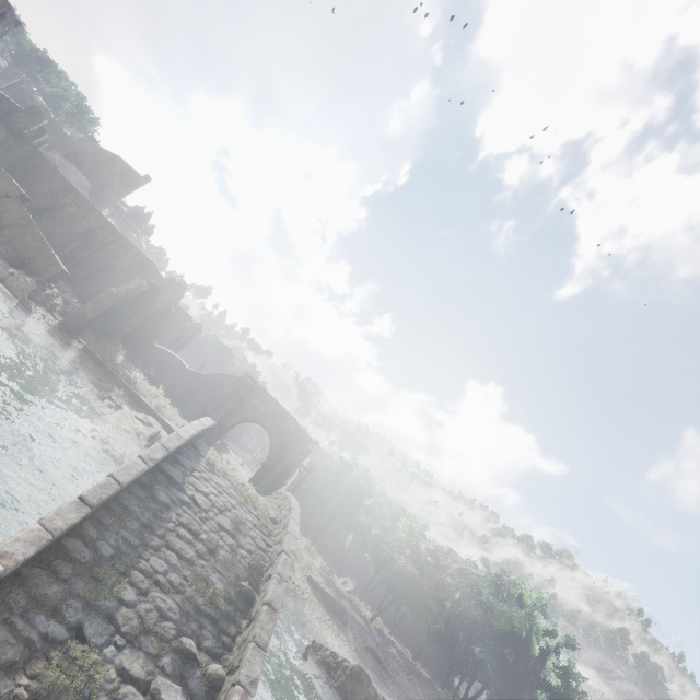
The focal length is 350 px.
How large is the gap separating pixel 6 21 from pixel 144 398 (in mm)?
28632

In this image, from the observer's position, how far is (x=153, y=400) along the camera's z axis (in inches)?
959

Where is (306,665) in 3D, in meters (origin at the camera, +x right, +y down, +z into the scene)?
(-1.88, 13.73, 15.23)

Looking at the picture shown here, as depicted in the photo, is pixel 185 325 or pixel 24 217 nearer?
pixel 24 217

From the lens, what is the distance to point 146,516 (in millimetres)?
6848

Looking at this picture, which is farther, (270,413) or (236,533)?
(270,413)

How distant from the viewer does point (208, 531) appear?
777cm

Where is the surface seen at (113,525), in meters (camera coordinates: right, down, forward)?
(-4.23, 3.14, 6.25)

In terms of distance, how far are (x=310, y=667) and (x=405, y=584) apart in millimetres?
14887

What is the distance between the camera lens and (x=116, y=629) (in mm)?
5172

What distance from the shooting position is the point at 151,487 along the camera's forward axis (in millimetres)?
7438

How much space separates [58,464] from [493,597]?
114ft

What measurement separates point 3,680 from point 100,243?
39.1 meters

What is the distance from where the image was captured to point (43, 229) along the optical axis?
33062 millimetres

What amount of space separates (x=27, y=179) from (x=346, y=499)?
43044 millimetres

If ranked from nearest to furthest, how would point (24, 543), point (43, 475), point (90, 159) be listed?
point (24, 543)
point (43, 475)
point (90, 159)

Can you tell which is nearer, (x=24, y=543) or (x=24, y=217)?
(x=24, y=543)

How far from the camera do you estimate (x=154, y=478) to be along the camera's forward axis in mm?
7742

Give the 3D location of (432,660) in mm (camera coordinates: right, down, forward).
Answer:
(9990, 37514, 42344)

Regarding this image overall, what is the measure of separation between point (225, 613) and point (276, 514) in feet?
14.3

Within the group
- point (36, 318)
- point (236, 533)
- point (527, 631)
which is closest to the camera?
point (236, 533)

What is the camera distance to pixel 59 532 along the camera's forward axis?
16.2 ft

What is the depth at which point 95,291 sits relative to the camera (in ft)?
110
